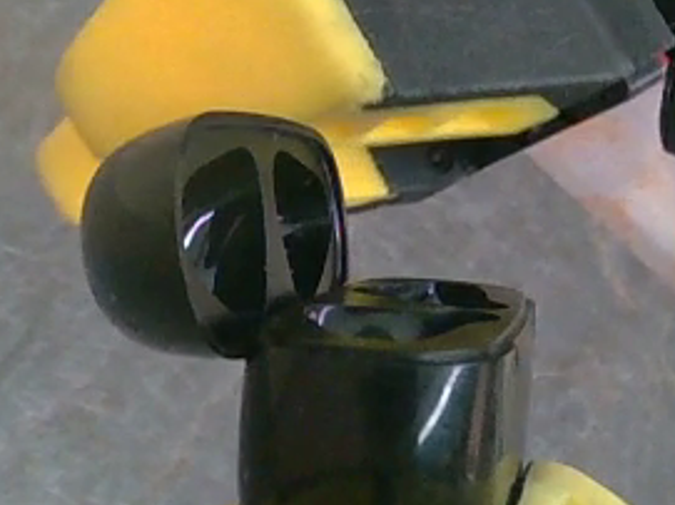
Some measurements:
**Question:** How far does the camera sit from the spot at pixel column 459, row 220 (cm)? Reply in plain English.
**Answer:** In this image, the depth of the spot at pixel column 459, row 220 is roughly 66.8 centimeters.

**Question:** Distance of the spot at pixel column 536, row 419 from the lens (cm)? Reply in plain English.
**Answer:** In this image, the depth of the spot at pixel column 536, row 419 is roughly 58.2 centimeters.

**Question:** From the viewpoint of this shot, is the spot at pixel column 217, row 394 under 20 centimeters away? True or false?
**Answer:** False

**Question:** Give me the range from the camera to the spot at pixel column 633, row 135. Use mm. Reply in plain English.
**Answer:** The estimated depth of the spot at pixel column 633, row 135 from the camera is 773 millimeters.

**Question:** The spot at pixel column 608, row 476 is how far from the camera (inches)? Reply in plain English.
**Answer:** The distance between the lens and the spot at pixel column 608, row 476 is 22.9 inches.

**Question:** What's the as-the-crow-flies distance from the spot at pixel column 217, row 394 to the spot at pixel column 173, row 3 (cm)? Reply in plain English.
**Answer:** The distance from the spot at pixel column 217, row 394 to the spot at pixel column 173, row 3 is 38.4 centimeters.

